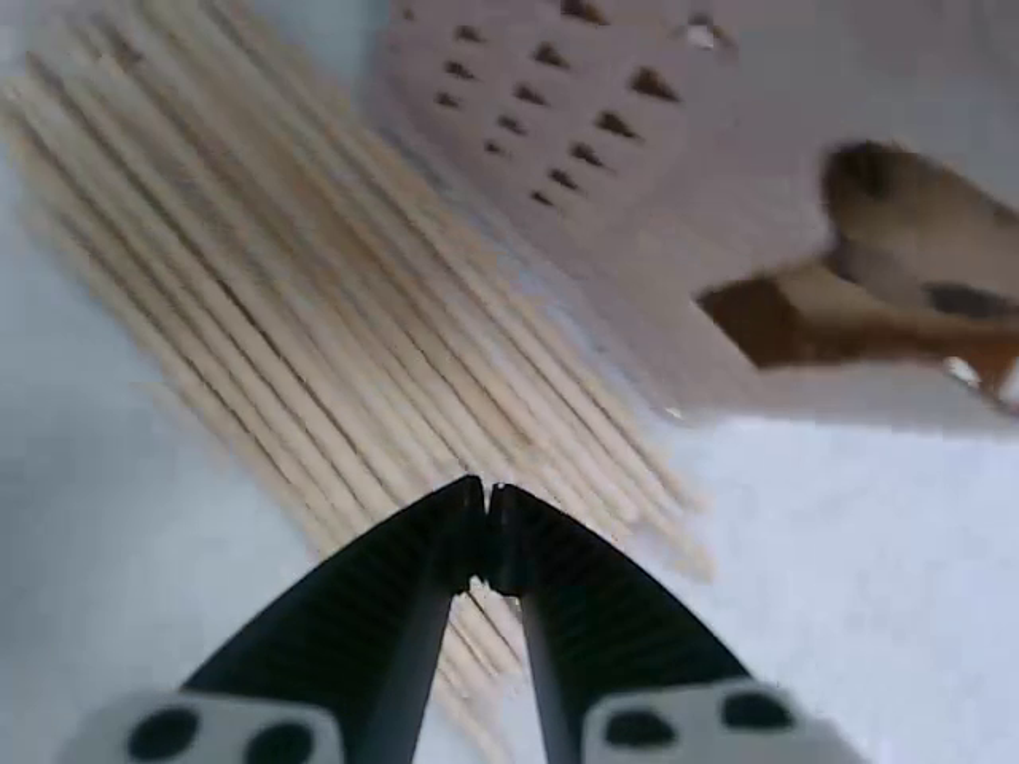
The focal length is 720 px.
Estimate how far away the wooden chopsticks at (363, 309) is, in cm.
18.7
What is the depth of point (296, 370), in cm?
18.7
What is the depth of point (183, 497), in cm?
18.0
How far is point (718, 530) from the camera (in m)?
0.22
